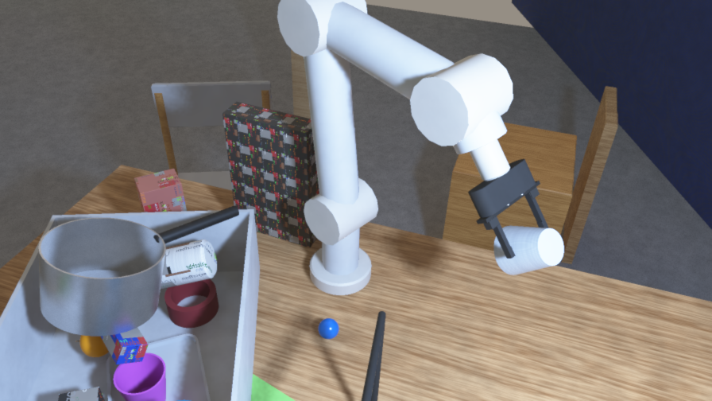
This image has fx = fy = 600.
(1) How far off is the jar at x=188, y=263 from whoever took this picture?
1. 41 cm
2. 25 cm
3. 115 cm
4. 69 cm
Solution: 3.
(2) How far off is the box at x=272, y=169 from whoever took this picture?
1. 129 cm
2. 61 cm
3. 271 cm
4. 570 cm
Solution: 1.
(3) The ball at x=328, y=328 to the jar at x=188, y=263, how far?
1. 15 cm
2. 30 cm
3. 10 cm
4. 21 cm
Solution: 2.
